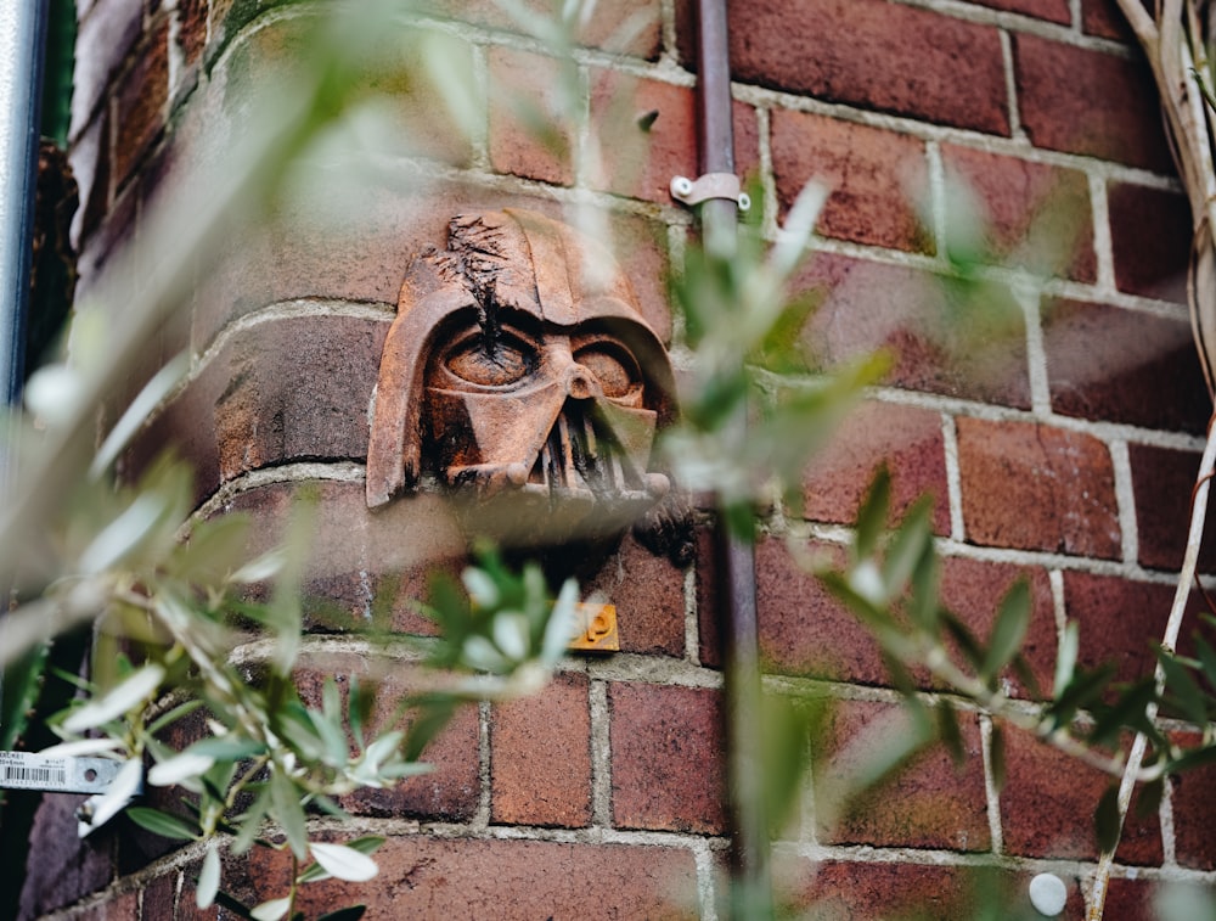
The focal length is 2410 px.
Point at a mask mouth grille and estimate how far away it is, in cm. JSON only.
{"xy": [583, 459], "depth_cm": 130.7}
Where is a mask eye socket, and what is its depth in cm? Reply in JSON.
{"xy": [491, 363], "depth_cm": 132.3}
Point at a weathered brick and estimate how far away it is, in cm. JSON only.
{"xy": [919, 329], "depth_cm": 152.3}
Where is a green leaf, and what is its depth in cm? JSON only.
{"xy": [1008, 629], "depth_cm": 89.9}
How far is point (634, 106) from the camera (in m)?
1.48
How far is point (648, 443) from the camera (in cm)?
134.8
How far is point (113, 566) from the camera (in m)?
0.85
